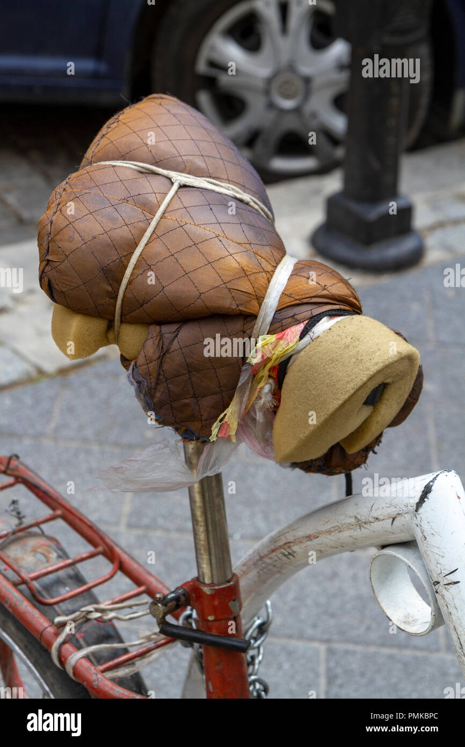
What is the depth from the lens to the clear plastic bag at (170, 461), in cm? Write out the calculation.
Opposite edges: (104, 471), (226, 464)
Actual size across the line of sight ≈ 9.0 cm
Size in pixels = √((226 − 104)² + (471 − 464)²) = 122 px
Focal length ≈ 1660 px
Depth = focal length × actual size / size in pixels = 1660 × 9.0 / 122 = 122.5 cm
